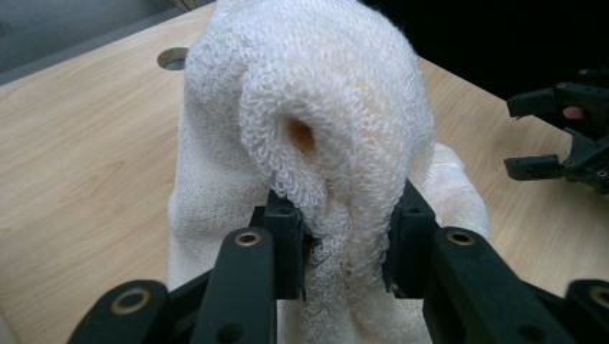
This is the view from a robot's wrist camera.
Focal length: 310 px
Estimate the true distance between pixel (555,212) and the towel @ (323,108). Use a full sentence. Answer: distance from pixel (555,212) to the towel @ (323,108) is roughly 34.3 cm
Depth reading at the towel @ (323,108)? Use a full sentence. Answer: Looking through the camera, the towel @ (323,108) is about 6.9 cm away.
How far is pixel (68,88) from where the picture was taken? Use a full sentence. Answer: The range from the camera to pixel (68,88) is 35.0 cm.
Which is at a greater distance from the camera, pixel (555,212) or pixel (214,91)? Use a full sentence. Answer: Of the two, pixel (555,212) and pixel (214,91), the farther is pixel (555,212).
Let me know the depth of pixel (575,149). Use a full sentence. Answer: Pixel (575,149) has a depth from the camera of 26.8 cm.
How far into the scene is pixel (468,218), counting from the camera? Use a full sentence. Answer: The distance between the lens and pixel (468,218) is 12.5 cm.
